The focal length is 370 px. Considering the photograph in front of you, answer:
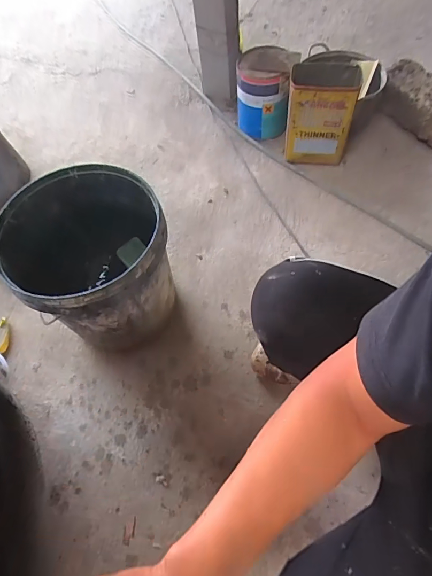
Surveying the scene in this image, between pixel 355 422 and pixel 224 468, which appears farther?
pixel 224 468

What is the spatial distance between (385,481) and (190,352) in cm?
51.1

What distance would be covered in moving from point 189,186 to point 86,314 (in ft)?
2.029

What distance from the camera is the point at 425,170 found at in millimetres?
1059

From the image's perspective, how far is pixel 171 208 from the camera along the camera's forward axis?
107.7 centimetres

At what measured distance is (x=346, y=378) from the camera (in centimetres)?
32.7

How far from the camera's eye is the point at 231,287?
95.4 cm

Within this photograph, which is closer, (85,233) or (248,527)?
(248,527)

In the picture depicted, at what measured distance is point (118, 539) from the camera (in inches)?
27.76

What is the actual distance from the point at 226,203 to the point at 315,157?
0.305 m

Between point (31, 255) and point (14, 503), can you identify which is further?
point (31, 255)

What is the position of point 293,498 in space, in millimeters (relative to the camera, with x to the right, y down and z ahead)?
(65, 177, 313)

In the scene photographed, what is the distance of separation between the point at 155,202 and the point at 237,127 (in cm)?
68.9

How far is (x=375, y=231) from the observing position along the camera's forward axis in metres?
0.978

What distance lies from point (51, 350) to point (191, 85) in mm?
1033

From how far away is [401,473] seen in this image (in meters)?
0.431

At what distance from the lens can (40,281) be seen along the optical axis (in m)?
0.778

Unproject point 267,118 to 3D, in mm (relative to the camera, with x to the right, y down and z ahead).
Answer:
(161, -529, 1161)

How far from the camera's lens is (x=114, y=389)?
844 mm

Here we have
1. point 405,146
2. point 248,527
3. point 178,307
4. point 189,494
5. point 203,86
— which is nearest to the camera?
point 248,527

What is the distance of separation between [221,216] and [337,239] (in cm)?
33.1

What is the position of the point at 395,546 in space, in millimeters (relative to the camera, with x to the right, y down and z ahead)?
(199, 287, 411)

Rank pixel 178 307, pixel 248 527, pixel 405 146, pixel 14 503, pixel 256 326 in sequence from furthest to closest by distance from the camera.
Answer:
1. pixel 405 146
2. pixel 178 307
3. pixel 256 326
4. pixel 14 503
5. pixel 248 527
